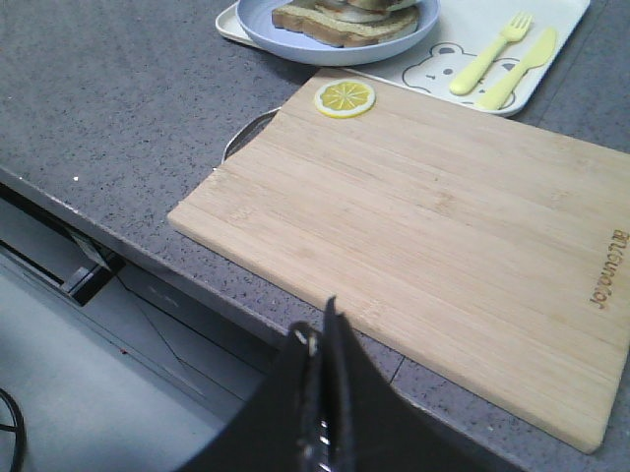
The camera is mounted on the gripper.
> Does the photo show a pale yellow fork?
Yes
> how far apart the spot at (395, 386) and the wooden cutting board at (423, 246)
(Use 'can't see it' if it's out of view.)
It's about 10.2 cm.
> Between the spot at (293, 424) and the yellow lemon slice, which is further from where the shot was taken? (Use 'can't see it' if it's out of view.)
The yellow lemon slice is deeper.
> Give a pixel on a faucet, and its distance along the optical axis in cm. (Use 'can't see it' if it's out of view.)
can't see it
